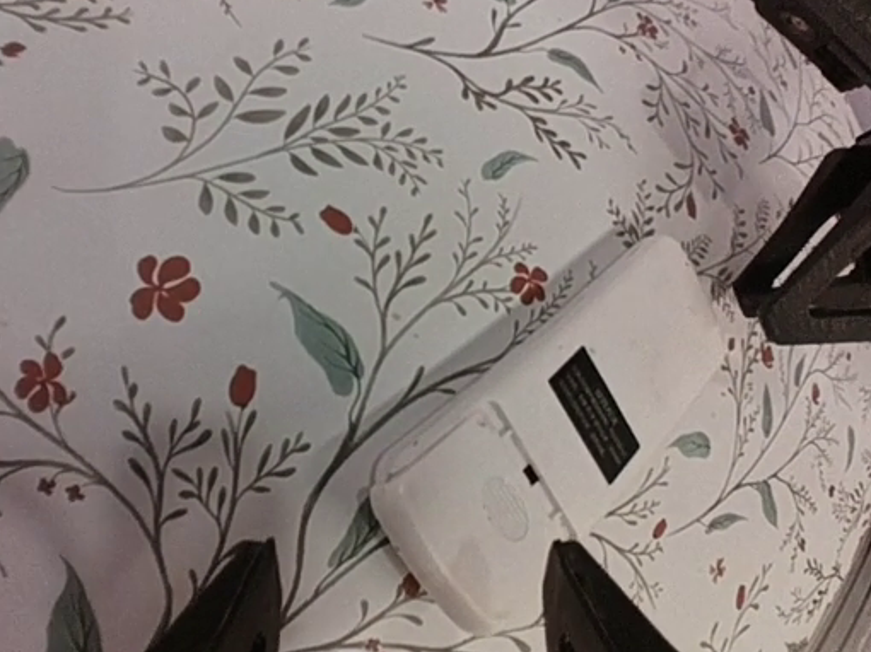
<question>So if I just push forward from here, do I pass within 28 millimetres of the black label located at (x=581, y=391)? Write 1 for yes and 0 for no.</question>
<answer>0</answer>
<question>Along the line the hand is pointing, how far ahead of the fingertips does the black label located at (x=581, y=391) lie? A rough figure will do. Use a full sentence.</question>
<answer>The black label located at (x=581, y=391) lies ahead of the gripper tips, along the gripper axis, by 62 millimetres.</answer>
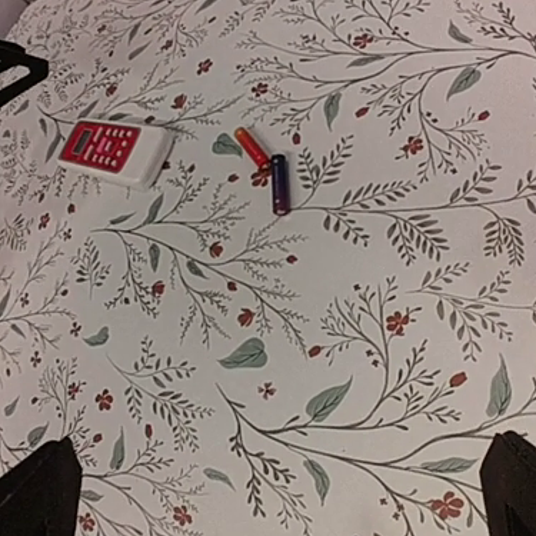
<question>Along the line the hand is pointing, how far ahead of the fingertips does the red battery located at (x=240, y=133) lie? A rough figure will do. Use a full sentence.</question>
<answer>The red battery located at (x=240, y=133) lies ahead of the gripper tips, along the gripper axis, by 289 millimetres.</answer>
